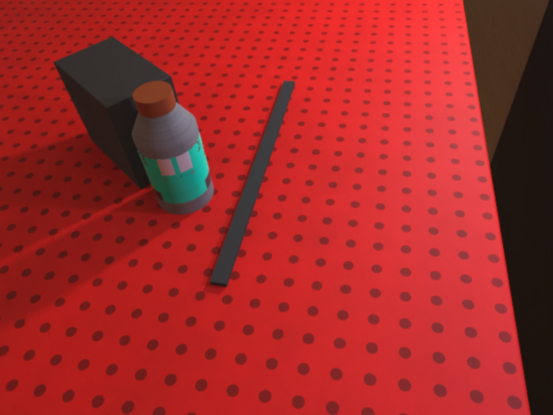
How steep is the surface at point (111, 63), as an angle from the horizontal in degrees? 0 deg
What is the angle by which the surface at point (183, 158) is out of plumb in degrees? 0 deg
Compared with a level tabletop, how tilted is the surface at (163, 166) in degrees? 90 deg
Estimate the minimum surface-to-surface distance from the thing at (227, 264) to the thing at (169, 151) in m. 0.029 m
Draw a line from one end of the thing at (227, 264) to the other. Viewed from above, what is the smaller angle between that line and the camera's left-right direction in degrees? 78 deg
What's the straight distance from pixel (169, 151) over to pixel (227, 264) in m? 0.100 m
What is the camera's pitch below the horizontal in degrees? 48 deg
